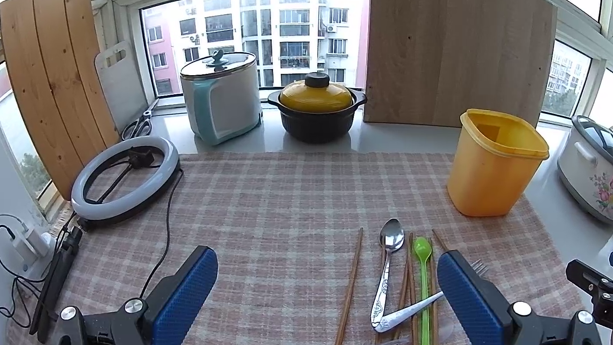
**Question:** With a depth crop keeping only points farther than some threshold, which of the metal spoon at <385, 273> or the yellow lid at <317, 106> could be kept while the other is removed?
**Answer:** the yellow lid

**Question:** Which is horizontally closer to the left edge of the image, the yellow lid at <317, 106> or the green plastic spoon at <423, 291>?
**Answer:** the yellow lid

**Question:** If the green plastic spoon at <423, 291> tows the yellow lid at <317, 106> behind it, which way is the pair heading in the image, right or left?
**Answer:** right

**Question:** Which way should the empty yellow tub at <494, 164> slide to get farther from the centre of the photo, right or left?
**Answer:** right

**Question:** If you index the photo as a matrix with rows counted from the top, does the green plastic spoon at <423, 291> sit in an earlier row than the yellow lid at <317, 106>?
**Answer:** no

